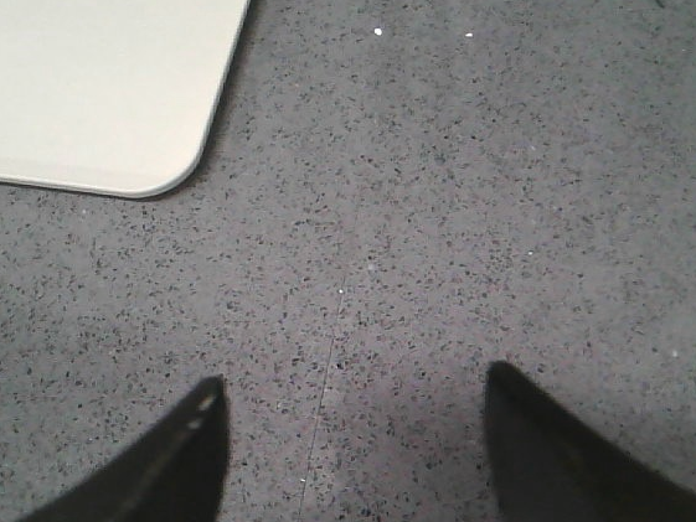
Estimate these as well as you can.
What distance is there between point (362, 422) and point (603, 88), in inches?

Approximately 9.4 inches.

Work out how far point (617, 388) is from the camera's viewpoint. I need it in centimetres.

Somewhere near 28.1 centimetres.

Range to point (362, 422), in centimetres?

Roughly 28.5 centimetres.

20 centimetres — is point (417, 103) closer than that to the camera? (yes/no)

no

